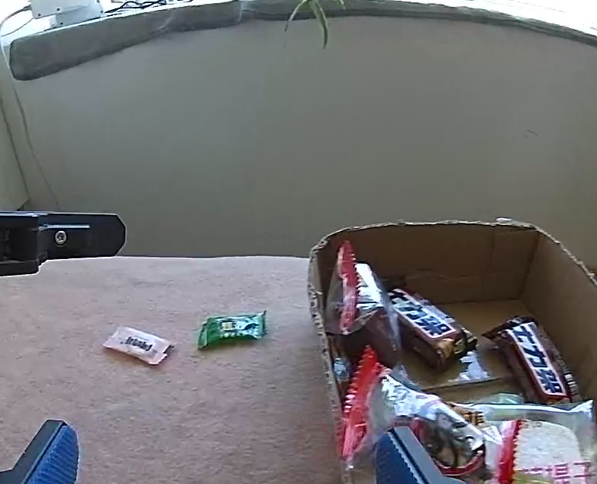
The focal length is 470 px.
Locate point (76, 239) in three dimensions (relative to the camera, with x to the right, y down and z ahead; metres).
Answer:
(-0.084, -0.003, 0.166)

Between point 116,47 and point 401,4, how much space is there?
0.435 m

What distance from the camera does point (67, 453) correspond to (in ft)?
0.308

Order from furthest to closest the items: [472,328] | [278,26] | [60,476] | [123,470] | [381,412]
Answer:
1. [278,26]
2. [472,328]
3. [123,470]
4. [381,412]
5. [60,476]

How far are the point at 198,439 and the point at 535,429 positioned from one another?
173 mm

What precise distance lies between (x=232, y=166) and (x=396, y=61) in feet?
1.017

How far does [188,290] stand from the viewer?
345 millimetres

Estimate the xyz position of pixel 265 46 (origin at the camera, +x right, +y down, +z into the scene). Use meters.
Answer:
(-0.040, -0.291, 0.651)

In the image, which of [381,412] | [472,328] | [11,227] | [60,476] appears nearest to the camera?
[60,476]

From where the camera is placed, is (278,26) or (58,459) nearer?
(58,459)

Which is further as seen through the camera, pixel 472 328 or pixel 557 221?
pixel 557 221

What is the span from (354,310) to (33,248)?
5.73 inches

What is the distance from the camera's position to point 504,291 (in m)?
0.319

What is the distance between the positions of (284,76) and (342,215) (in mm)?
251

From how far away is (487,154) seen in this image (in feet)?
2.339

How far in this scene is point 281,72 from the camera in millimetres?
670

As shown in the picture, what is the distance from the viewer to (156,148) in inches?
29.15

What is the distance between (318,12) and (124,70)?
0.353 m

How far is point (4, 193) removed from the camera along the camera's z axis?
0.746 m

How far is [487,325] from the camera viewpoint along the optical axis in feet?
0.983

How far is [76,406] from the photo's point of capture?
0.249 meters

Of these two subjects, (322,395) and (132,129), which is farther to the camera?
(132,129)

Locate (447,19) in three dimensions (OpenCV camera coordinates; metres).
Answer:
(0.228, -0.331, 0.611)
